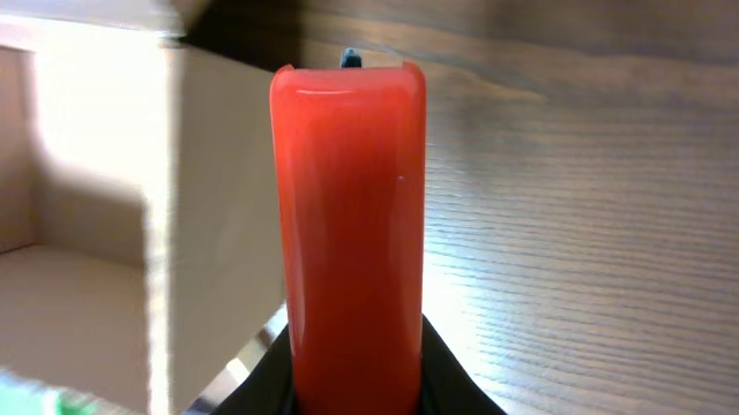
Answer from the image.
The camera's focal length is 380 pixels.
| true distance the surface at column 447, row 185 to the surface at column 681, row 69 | 0.11 meters |
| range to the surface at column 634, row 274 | 0.18 meters |
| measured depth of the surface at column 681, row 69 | 0.16 meters |
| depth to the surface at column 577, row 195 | 0.18 meters |
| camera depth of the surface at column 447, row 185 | 0.19 meters |
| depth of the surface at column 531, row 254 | 0.19 meters |
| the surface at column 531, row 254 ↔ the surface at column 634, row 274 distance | 0.05 meters |
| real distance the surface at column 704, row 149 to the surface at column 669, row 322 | 0.08 meters |
